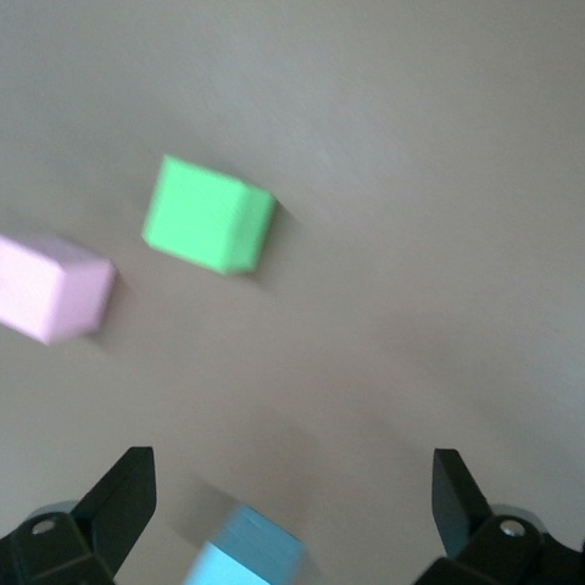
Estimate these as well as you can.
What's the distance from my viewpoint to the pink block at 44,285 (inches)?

13.7 in

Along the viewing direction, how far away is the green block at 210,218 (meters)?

0.319 m

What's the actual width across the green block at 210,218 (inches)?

2.5 in

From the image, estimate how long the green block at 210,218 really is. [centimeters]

8.8 cm

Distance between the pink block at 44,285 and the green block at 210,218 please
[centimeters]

14.1 cm

